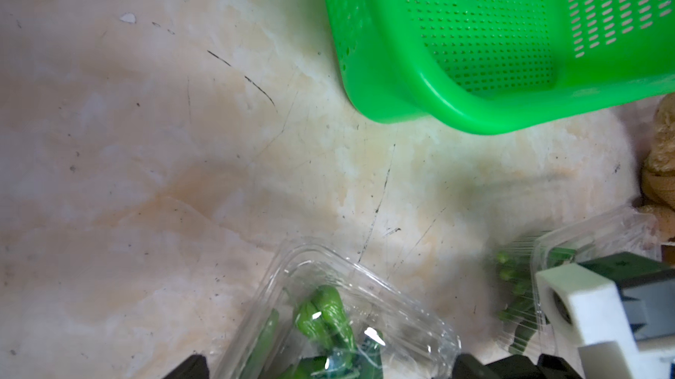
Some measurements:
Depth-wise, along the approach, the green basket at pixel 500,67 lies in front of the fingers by 24.1 centimetres.
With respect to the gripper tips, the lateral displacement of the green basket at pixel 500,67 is 17.7 centimetres to the right.
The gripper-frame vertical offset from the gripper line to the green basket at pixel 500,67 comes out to 10.5 centimetres up.
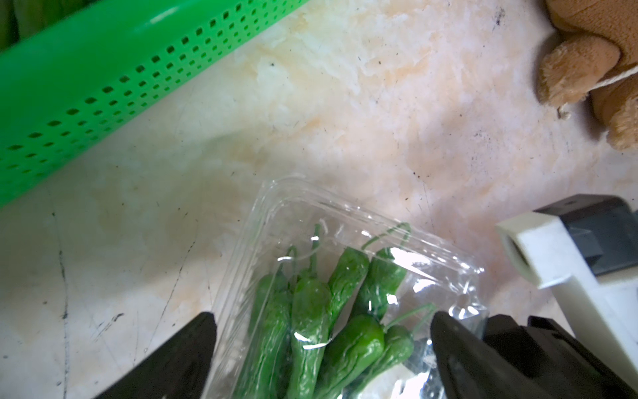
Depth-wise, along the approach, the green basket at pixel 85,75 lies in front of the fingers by 2.0 centimetres.
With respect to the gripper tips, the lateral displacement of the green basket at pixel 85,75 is 7.8 centimetres to the left.
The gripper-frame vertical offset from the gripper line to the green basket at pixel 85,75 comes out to 8.8 centimetres up.
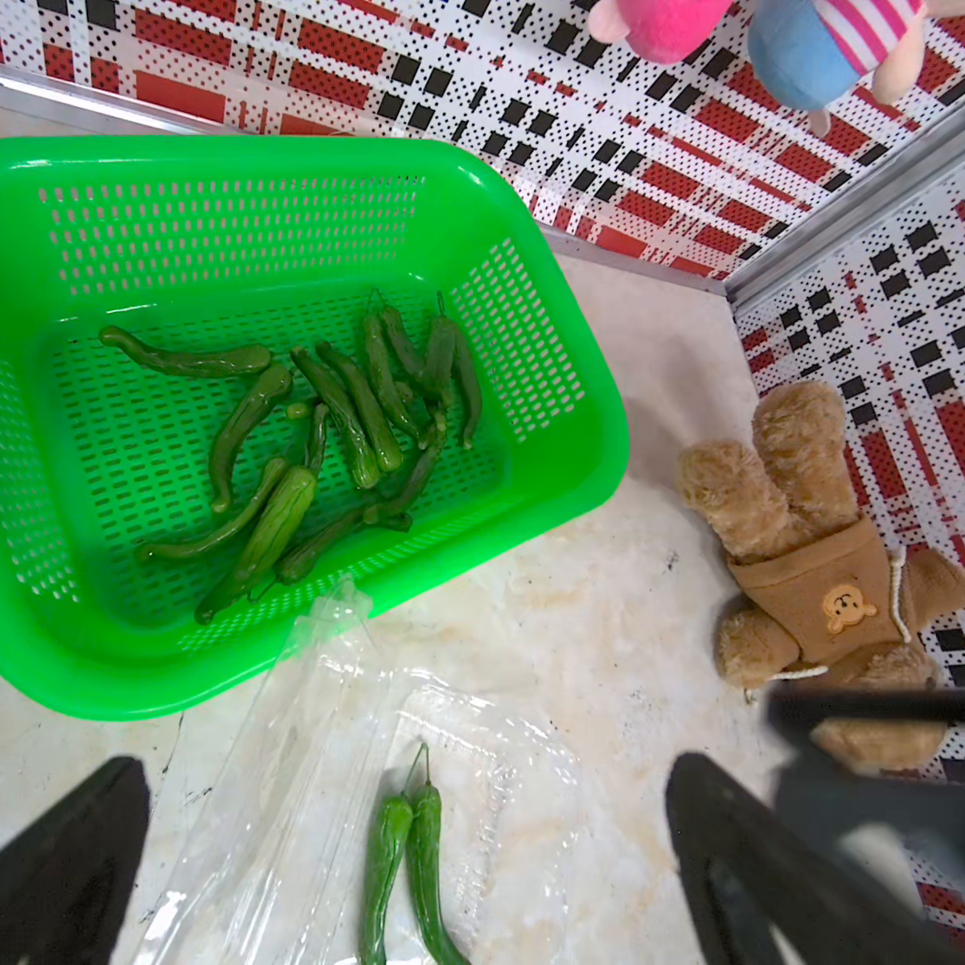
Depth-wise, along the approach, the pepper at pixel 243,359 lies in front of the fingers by 29.4 centimetres.
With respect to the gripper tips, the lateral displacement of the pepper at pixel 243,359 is 10.7 centimetres to the left.
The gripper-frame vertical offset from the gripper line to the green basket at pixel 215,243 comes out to 5.6 centimetres up.
